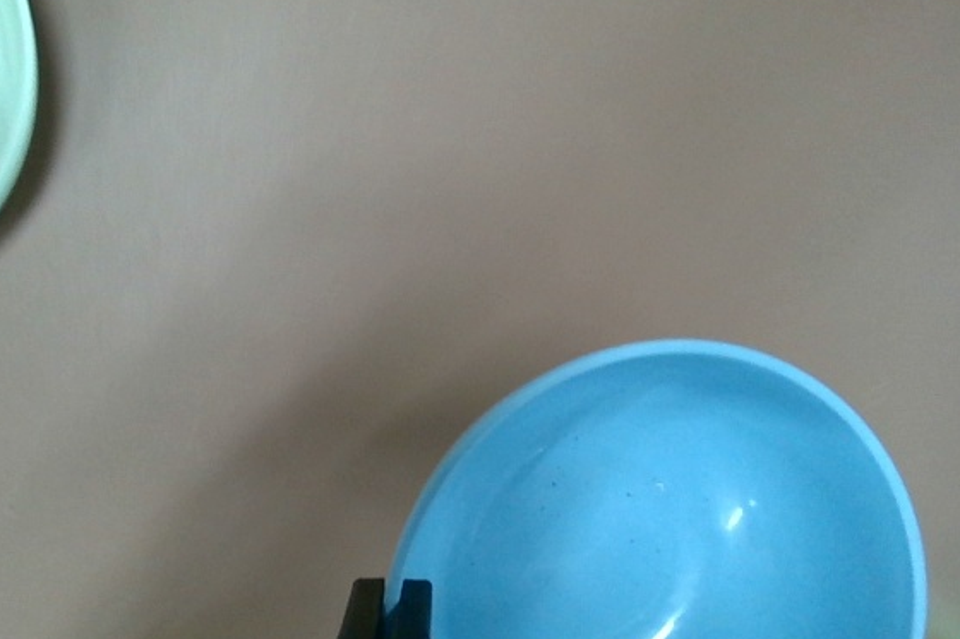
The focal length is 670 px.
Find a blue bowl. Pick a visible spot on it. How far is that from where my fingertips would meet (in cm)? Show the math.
Where the fingertips would meet: at (390, 619), depth ≈ 16.4 cm
Blue bowl: at (672, 525), depth ≈ 19.0 cm
Ahead = object depth − fingertip depth = 19.0 − 16.4 = 2.6 cm
Right of the fingertips ≈ 7.9 cm
Down from the fingertips ≈ -1.7 cm
Distance = √(ahead² + right² + down²) = √(2.6² + 7.9² + (-1.7)²) = 8.5 cm
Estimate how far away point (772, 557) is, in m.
0.183
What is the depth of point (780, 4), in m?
0.335
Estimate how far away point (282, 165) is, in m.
0.291
